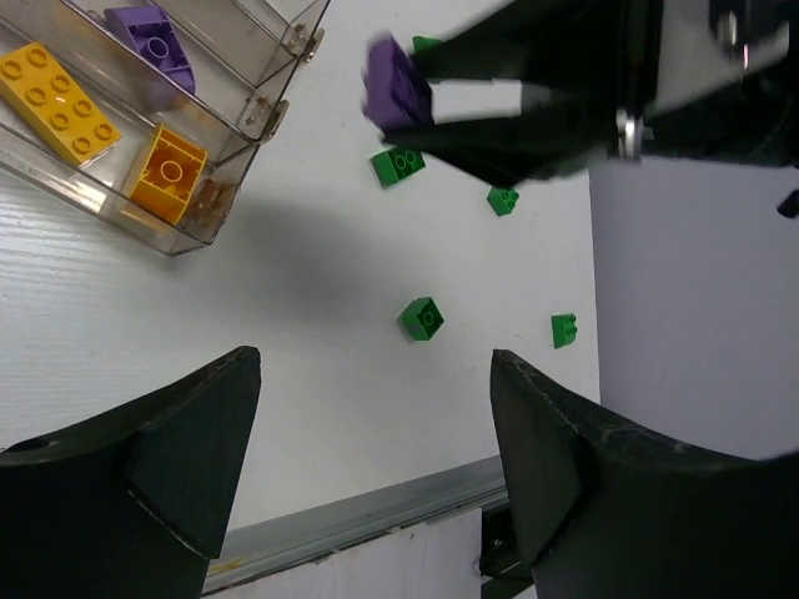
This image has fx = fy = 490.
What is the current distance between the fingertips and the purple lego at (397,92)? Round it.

14 centimetres.

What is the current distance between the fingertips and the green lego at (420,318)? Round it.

34 centimetres.

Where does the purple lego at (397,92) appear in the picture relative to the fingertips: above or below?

Above.

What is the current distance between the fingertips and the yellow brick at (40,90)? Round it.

27 centimetres.

